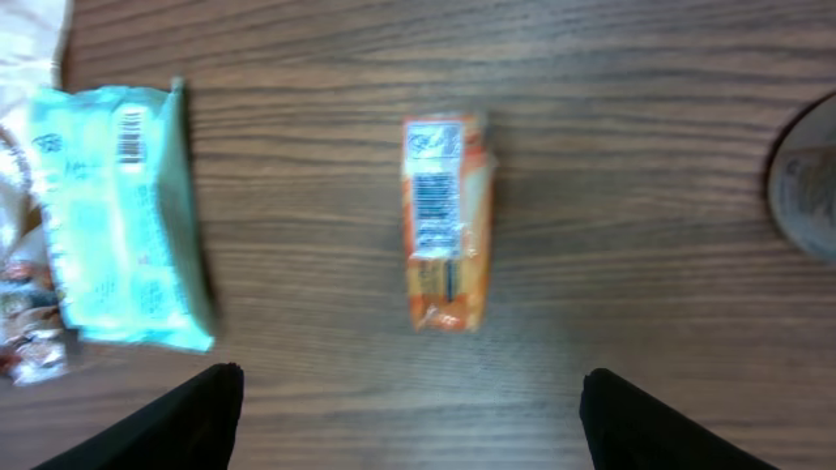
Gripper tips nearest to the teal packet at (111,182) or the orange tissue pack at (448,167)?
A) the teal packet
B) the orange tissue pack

B

